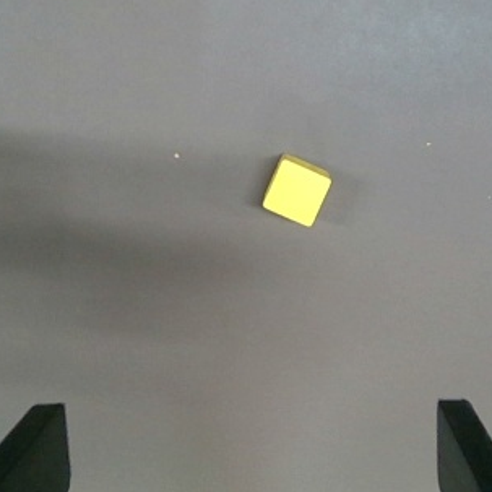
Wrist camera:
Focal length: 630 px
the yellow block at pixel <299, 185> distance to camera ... 57 cm
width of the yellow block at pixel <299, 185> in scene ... 5 cm
